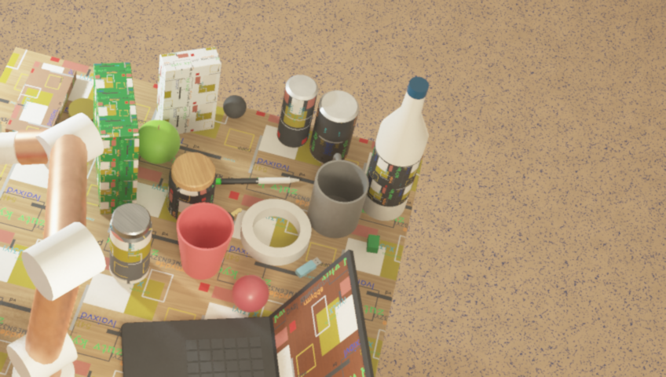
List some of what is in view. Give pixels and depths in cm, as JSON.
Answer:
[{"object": "bottle", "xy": [397, 155], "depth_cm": 196.6}, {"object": "jar", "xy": [129, 243], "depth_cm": 187.1}]

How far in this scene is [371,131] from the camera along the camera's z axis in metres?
3.397

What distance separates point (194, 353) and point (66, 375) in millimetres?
189

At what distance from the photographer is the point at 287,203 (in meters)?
2.071

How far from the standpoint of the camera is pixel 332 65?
351.1 cm

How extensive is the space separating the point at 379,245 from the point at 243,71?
57.72 inches

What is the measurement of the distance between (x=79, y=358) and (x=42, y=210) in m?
0.269

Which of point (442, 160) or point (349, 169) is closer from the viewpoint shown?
point (349, 169)

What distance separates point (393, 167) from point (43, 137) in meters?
0.537

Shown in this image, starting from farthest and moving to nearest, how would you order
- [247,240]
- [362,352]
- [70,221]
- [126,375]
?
[247,240]
[126,375]
[362,352]
[70,221]

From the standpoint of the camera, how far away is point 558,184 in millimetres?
3387

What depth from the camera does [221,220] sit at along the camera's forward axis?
196.2 cm

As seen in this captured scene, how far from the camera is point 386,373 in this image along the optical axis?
2.986 m

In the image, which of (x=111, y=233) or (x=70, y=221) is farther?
(x=111, y=233)

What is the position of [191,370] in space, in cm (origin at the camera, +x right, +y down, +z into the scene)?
(-20.7, 26.5, 188.6)

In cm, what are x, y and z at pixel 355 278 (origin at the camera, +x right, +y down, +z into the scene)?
(3.1, 12.6, 180.6)

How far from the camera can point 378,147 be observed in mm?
1987

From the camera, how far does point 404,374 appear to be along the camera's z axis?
117.80 inches
